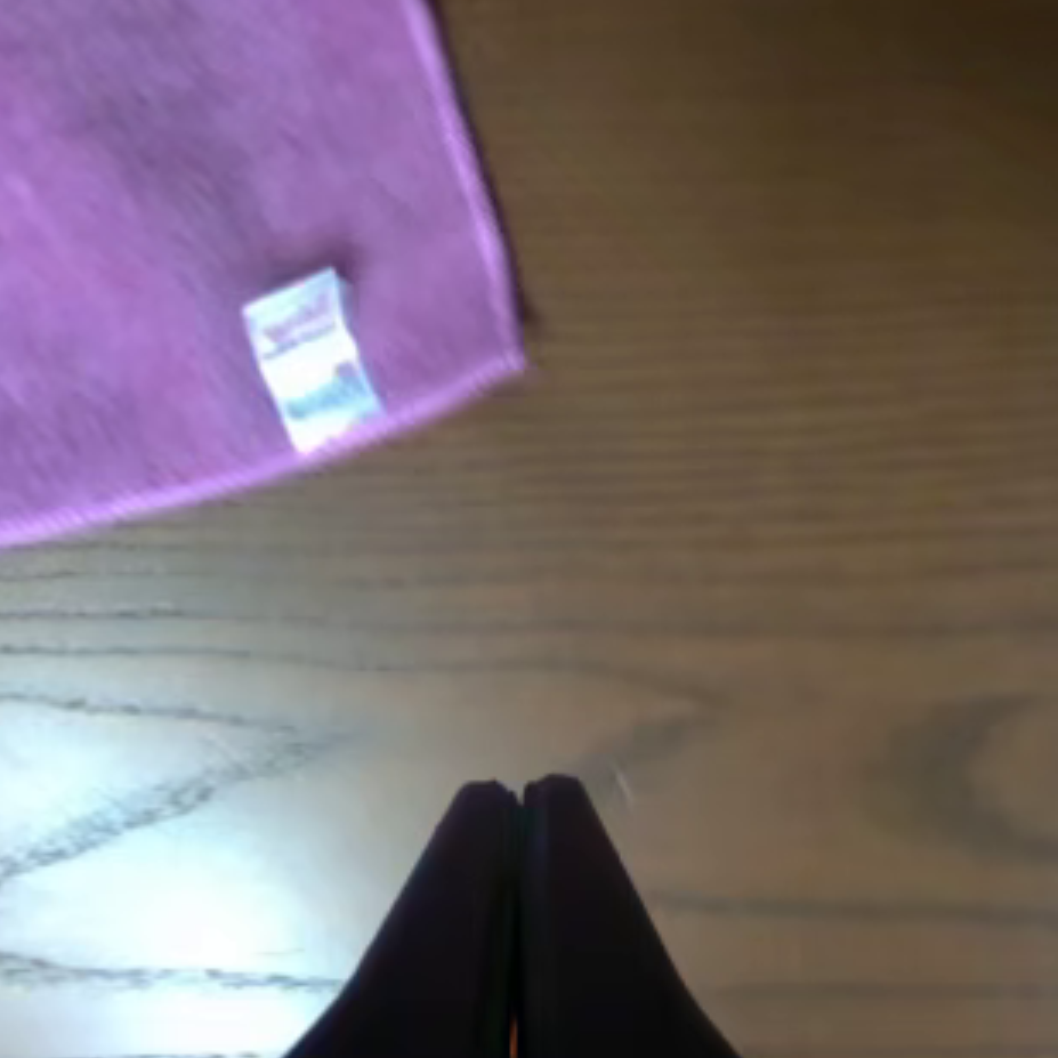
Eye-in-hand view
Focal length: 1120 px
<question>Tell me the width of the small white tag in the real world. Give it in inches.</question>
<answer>0.8 in.</answer>
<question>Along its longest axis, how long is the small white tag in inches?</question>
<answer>1.3 in.</answer>
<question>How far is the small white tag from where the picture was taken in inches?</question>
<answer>9.4 in.</answer>
